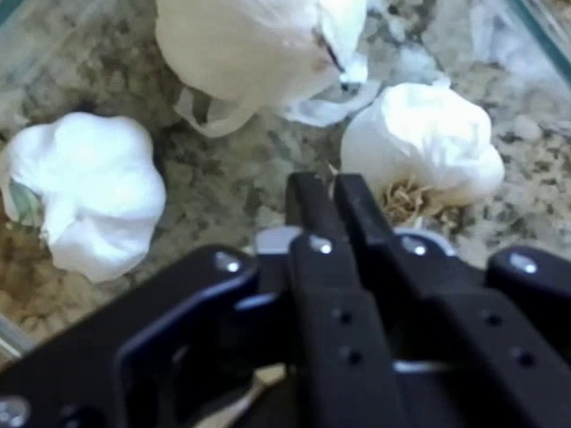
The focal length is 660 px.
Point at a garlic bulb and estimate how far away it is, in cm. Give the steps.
Pixel: (414, 141)
Endpoints: (417, 189), (435, 86)
Size in pixels = √((435 − 417)² + (189 − 86)²) = 105 px
Physical size ≈ 3.1 cm
Distance from the camera = focal length × physical size ÷ size in pixels = 660 × 3.1 ÷ 105 = 19.5 cm
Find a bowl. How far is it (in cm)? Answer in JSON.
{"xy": [46, 55], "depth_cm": 21.7}
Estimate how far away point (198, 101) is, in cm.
22.4
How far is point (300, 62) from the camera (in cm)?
17.7
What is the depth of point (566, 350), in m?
0.114
